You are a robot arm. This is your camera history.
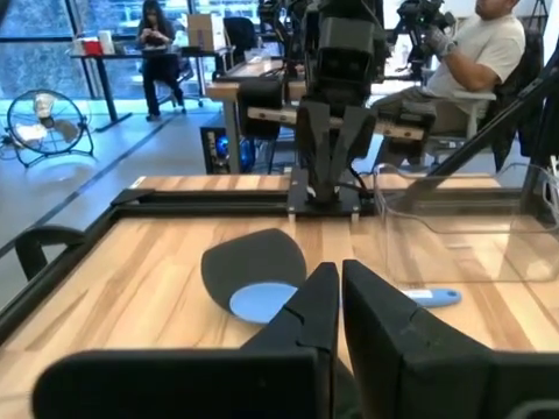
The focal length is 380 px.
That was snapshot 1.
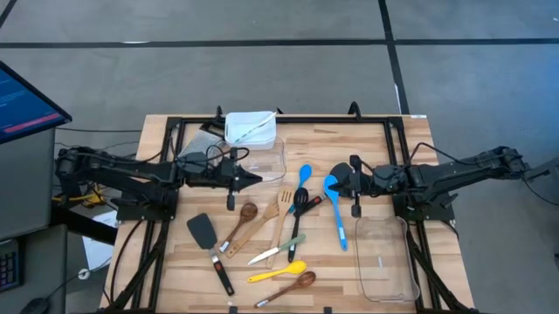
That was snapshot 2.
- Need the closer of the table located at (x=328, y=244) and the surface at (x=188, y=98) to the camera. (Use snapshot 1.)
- The table located at (x=328, y=244).
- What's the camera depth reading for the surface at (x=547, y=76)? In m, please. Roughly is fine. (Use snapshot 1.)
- 0.5 m.
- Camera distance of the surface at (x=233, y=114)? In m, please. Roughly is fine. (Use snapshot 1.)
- 1.9 m.
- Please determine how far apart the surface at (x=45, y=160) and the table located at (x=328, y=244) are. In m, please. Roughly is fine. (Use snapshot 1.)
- 3.7 m.
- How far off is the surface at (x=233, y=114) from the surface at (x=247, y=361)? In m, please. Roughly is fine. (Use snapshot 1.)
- 1.9 m.
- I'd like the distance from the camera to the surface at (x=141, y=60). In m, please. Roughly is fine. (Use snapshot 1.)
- 4.0 m.
